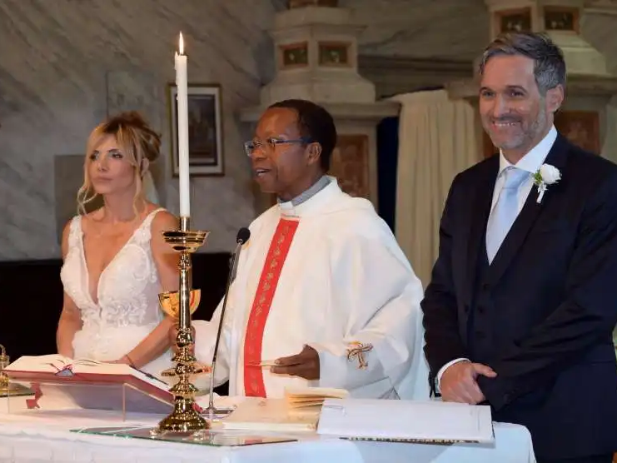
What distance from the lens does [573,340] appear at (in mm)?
3283

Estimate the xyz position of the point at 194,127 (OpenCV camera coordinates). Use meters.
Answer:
(-0.82, -0.75, 9.40)

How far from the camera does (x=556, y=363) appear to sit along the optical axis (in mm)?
3303

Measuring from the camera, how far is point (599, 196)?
11.1ft

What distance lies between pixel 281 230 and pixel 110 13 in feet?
16.5

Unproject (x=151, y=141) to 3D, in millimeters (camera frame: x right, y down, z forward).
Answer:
(-641, -367, 5332)

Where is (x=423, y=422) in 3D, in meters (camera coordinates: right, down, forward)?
(0.27, 0.45, 3.05)

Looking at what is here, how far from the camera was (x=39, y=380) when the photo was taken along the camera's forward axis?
12.1 ft

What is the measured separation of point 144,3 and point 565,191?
626 cm

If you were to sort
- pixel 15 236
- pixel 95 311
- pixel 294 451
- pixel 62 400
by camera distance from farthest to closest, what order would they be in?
pixel 15 236 > pixel 95 311 > pixel 62 400 > pixel 294 451

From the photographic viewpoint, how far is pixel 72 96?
29.8 feet

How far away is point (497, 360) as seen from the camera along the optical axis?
342 cm

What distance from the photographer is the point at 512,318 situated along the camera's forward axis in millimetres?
3445

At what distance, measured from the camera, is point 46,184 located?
9047 mm

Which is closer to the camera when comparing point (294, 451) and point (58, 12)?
point (294, 451)

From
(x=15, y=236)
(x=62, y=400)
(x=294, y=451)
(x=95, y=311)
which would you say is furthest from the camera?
(x=15, y=236)

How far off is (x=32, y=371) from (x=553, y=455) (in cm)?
146

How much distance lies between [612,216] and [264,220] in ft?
5.36

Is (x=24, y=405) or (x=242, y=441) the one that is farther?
(x=24, y=405)

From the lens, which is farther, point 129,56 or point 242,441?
point 129,56

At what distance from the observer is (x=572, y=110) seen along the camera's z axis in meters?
8.87

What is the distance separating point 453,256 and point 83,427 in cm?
112

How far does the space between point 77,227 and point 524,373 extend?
281cm
